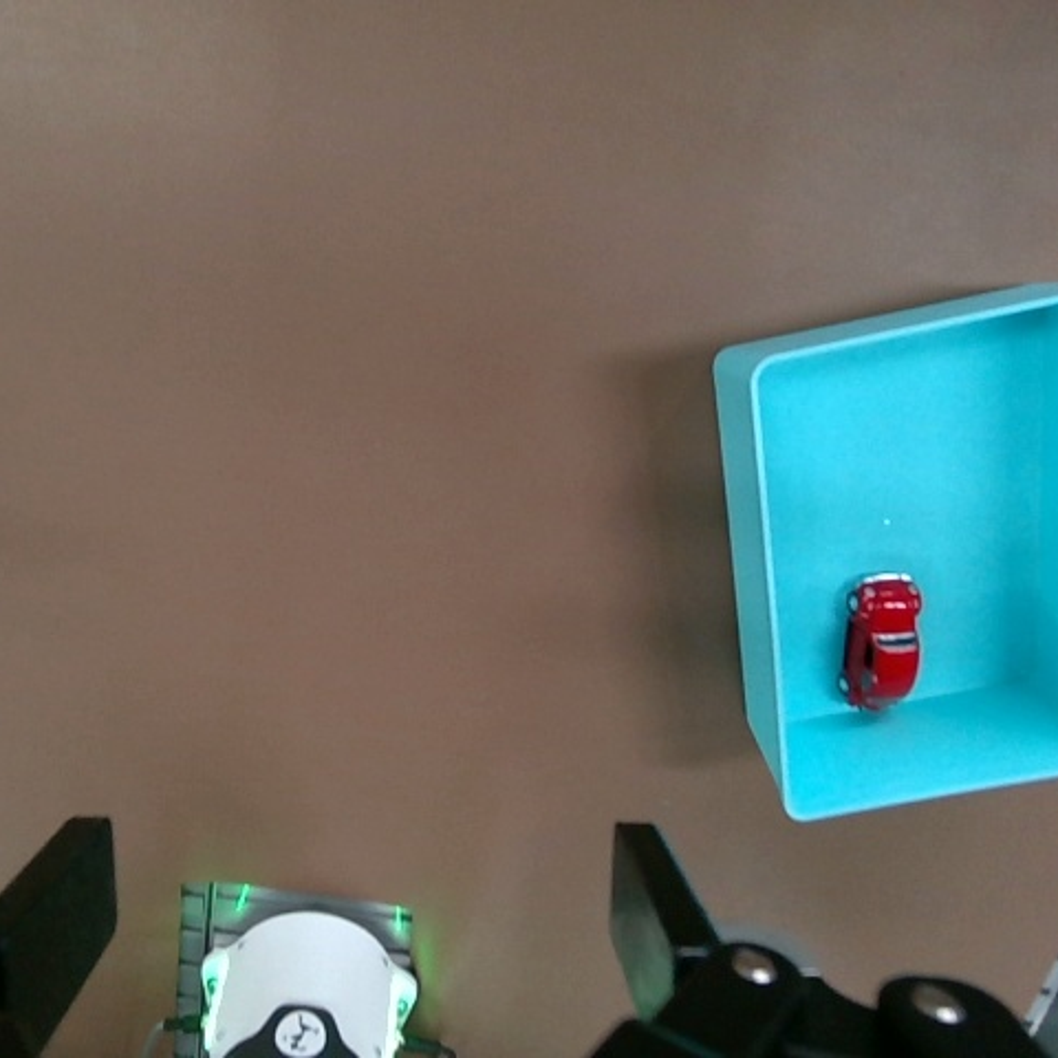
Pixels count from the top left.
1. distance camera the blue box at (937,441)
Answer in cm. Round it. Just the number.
59
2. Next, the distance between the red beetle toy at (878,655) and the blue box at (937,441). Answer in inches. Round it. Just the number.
6
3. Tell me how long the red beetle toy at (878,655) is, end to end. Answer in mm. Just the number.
103
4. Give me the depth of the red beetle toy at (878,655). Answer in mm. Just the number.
613
